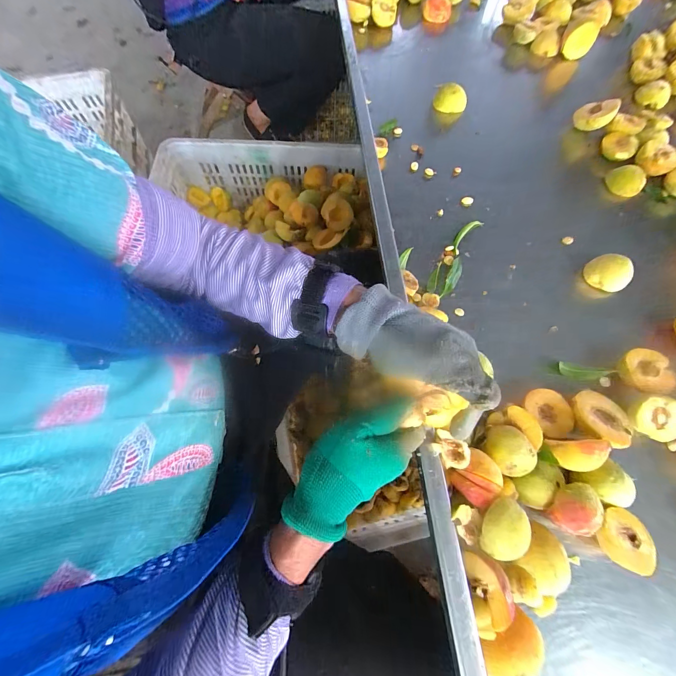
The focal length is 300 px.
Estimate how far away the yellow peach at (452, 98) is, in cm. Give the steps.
Edge pixels: (432, 98), (467, 98)
Real size ≈ 6.9 cm
Size in pixels = 467 - 432 = 35 px
Distance from the camera = focal length × real size / size in pixels = 300 × 6.9 / 35 = 59.1 cm
